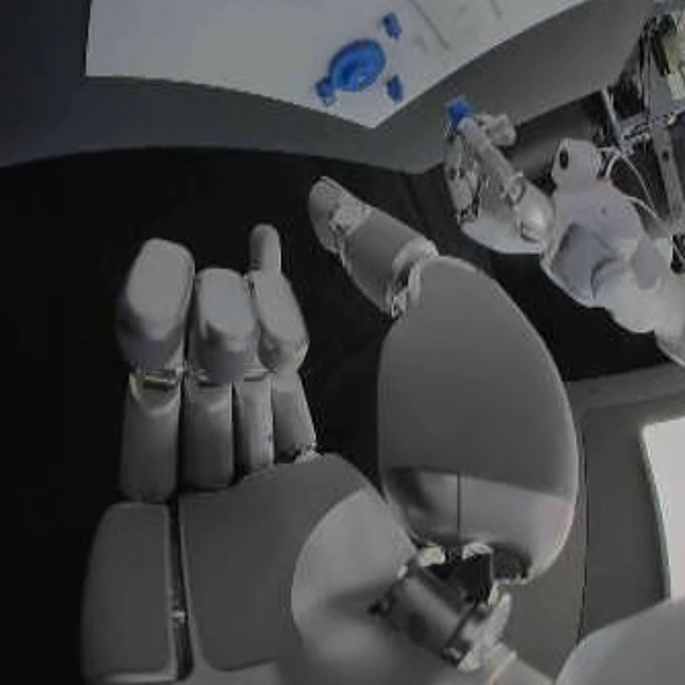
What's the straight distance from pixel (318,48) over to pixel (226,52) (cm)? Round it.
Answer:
9 cm
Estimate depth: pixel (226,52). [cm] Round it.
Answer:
16 cm
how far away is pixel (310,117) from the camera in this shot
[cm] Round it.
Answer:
32 cm
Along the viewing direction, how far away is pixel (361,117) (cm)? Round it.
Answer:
35 cm
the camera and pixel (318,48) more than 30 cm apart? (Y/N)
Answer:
N
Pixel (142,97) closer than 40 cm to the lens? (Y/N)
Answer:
Y
